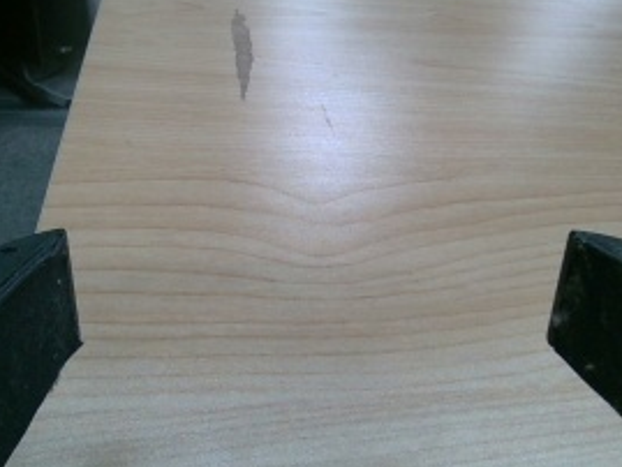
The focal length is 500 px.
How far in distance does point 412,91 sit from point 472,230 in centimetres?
10.6

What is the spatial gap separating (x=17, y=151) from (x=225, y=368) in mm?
1345

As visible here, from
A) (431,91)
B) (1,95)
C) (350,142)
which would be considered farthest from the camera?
(1,95)

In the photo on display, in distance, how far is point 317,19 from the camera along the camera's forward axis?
13.19 inches

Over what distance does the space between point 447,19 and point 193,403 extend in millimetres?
318

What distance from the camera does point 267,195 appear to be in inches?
8.30

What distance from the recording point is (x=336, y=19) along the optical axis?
33.8cm

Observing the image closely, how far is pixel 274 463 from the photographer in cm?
13.7

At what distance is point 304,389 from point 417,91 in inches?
7.59

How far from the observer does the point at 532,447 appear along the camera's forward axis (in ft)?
0.50

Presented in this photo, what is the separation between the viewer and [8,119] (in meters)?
1.33

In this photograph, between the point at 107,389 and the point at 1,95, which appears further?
the point at 1,95

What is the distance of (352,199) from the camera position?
217mm

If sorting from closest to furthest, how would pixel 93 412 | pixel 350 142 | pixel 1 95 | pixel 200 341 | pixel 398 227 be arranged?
pixel 93 412, pixel 200 341, pixel 398 227, pixel 350 142, pixel 1 95

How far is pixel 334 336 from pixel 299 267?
1.22 inches

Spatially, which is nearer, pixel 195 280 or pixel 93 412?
pixel 93 412

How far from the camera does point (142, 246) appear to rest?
18.2cm

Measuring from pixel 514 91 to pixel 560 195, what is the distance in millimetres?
88

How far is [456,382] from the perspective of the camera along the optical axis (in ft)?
0.54

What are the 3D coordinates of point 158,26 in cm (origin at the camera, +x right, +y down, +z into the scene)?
(-9.4, -12.7, 30.2)

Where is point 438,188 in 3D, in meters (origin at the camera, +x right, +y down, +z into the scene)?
(0.056, -0.020, 0.229)

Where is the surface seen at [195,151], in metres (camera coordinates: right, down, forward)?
(-0.053, -0.037, 0.224)

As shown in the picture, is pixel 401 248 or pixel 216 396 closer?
pixel 216 396
